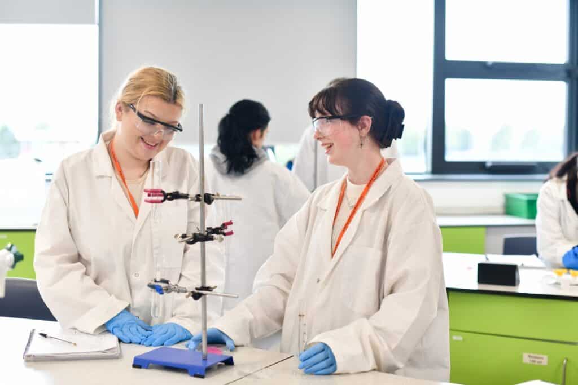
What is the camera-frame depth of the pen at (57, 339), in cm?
194.0
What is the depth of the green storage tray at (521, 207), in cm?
527.3
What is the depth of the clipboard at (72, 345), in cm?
183.2
